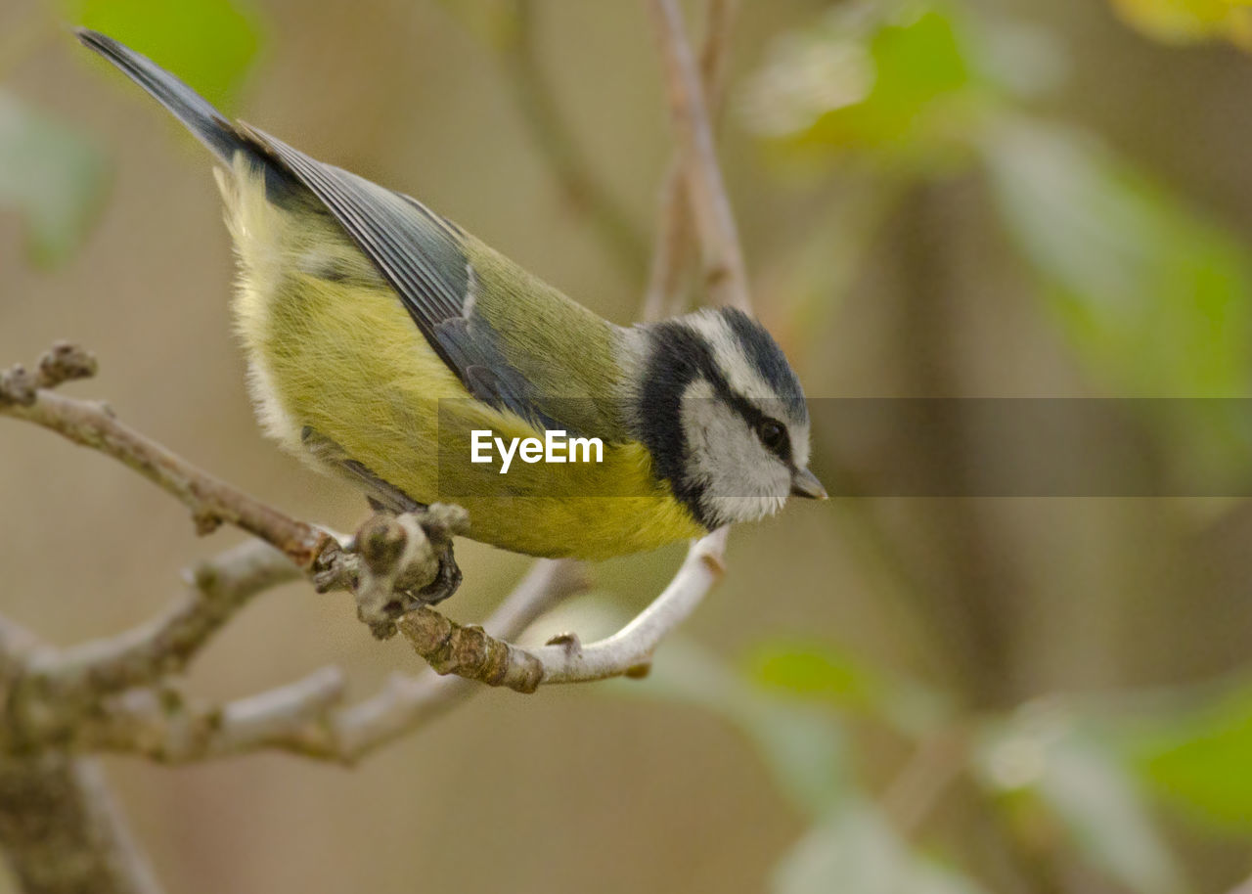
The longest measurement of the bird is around 0.113m.
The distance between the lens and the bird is 0.251m.
